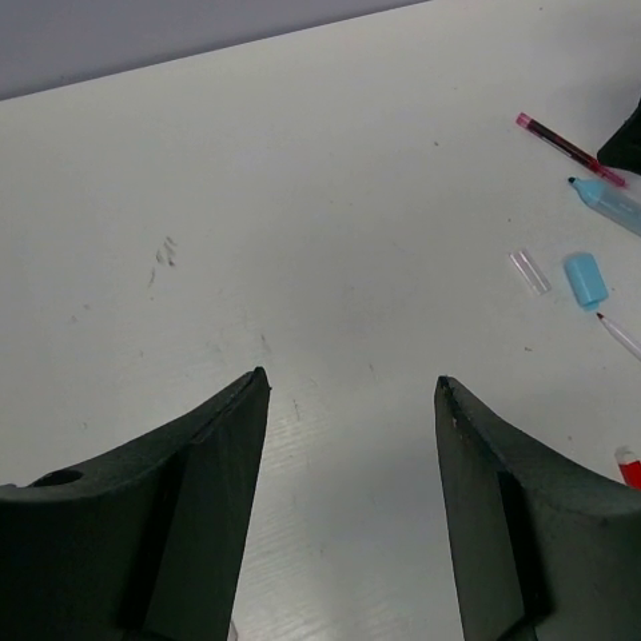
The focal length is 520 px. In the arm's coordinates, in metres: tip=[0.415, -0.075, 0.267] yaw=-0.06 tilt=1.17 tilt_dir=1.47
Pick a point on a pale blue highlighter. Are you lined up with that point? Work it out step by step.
Pale blue highlighter: pixel (597, 194)
Where the gripper would land if lowered straight down: (335, 441)
Offset right in the image ~ 0.219 m
Offset up in the image ~ 0.210 m
Image right, in the arm's axes = (cos(yaw), sin(yaw)) = (cos(-0.06), sin(-0.06)) = (0.998, -0.060)
Image up, in the arm's axes = (-sin(yaw), cos(yaw)) = (0.060, 0.998)
Move = offset right * image right + offset up * image up = 0.219 * (0.998, -0.060) + 0.210 * (0.060, 0.998) = (0.231, 0.196) m
Goal = tip + move = (0.415, -0.075) + (0.231, 0.196) = (0.646, 0.121) m
Length of the move = sqrt(0.231**2 + 0.196**2) = 0.303 m
Lined up (within 0.02 m)? 0.303 >= 0.02, so no
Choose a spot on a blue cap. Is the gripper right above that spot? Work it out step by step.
Blue cap: pixel (580, 266)
Where the gripper would land if lowered straight down: (335, 441)
Offset right in the image ~ 0.194 m
Offset up in the image ~ 0.141 m
Image right, in the arm's axes = (cos(yaw), sin(yaw)) = (cos(-0.06), sin(-0.06)) = (0.998, -0.060)
Image up, in the arm's axes = (-sin(yaw), cos(yaw)) = (0.060, 0.998)
Move = offset right * image right + offset up * image up = 0.194 * (0.998, -0.060) + 0.141 * (0.060, 0.998) = (0.202, 0.129) m
Goal = tip + move = (0.415, -0.075) + (0.202, 0.129) = (0.617, 0.054) m
Length of the move = sqrt(0.202**2 + 0.129**2) = 0.240 m
Lined up (within 0.02 m)? 0.240 >= 0.02, so no
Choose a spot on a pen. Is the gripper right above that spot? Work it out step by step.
Pen: pixel (524, 120)
Where the gripper would land if lowered straight down: (335, 441)
Offset right in the image ~ 0.158 m
Offset up in the image ~ 0.282 m
Image right, in the arm's axes = (cos(yaw), sin(yaw)) = (cos(-0.06), sin(-0.06)) = (0.998, -0.060)
Image up, in the arm's axes = (-sin(yaw), cos(yaw)) = (0.060, 0.998)
Move = offset right * image right + offset up * image up = 0.158 * (0.998, -0.060) + 0.282 * (0.060, 0.998) = (0.175, 0.272) m
Goal = tip + move = (0.415, -0.075) + (0.175, 0.272) = (0.590, 0.197) m
Length of the move = sqrt(0.175**2 + 0.272**2) = 0.323 m
Lined up (within 0.02 m)? 0.323 >= 0.02, so no
